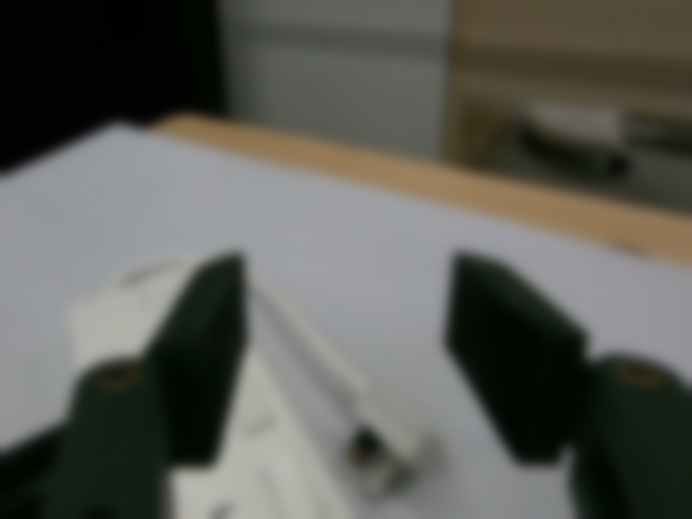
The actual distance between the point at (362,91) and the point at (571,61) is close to 23 inches.
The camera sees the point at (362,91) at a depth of 59 inches.
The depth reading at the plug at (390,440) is 7 inches.
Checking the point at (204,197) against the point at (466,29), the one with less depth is the point at (204,197).
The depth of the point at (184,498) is 7 inches.
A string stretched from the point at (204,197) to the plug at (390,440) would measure 11 inches.
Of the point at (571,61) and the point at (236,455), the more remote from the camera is the point at (571,61).
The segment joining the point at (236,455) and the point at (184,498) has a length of 1 inch.
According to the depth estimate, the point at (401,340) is 11 inches from the camera.
